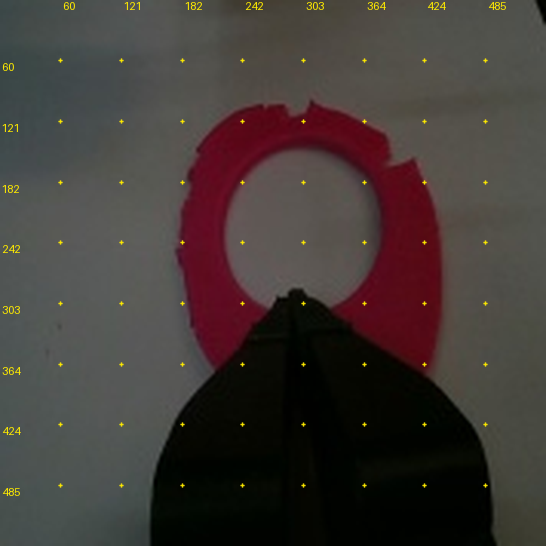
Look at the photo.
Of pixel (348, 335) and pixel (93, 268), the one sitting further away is pixel (93, 268).
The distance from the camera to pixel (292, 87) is 18.6 centimeters.
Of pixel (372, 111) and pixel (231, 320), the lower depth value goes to pixel (231, 320).
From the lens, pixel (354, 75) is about 18.4 centimeters away.
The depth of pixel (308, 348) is 11.3 centimeters.
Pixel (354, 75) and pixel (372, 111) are 1.6 centimeters apart.
